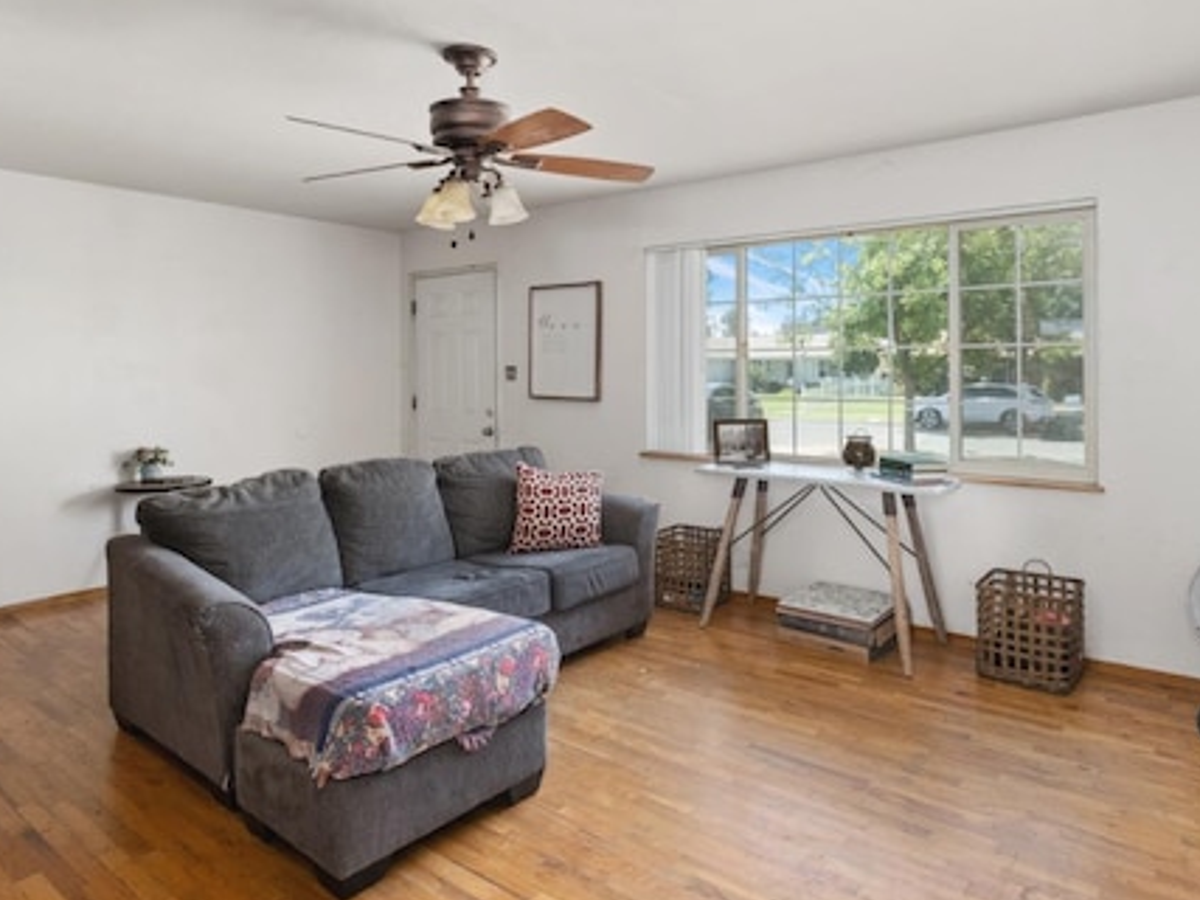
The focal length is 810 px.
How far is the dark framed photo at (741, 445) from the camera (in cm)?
422.3
